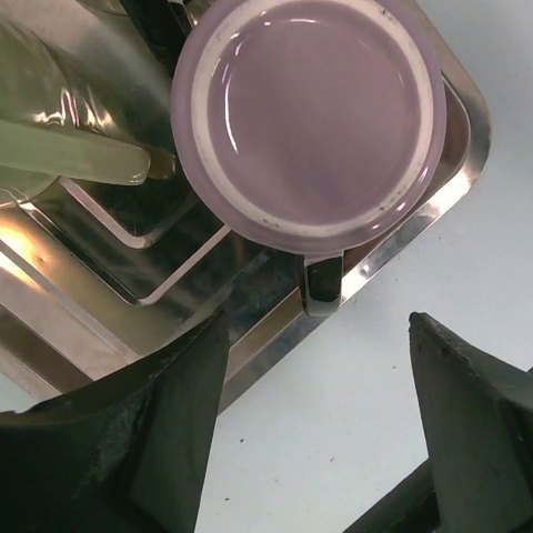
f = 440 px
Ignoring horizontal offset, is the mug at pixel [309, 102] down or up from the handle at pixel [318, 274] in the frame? Up
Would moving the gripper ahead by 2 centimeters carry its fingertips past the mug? No
